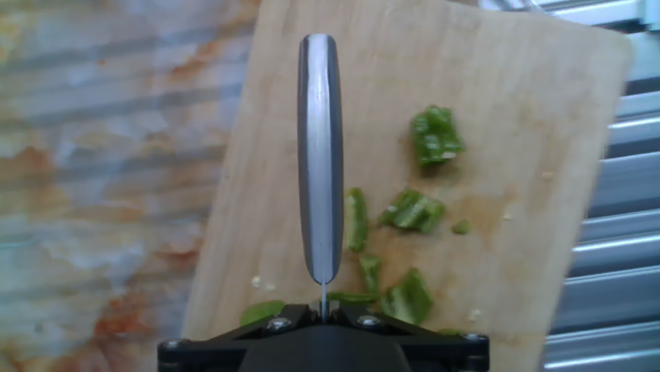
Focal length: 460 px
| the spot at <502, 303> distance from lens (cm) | 30 |
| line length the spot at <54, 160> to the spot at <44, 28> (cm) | 9 |
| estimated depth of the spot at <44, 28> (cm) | 32 |
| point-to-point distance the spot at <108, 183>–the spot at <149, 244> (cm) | 5 |
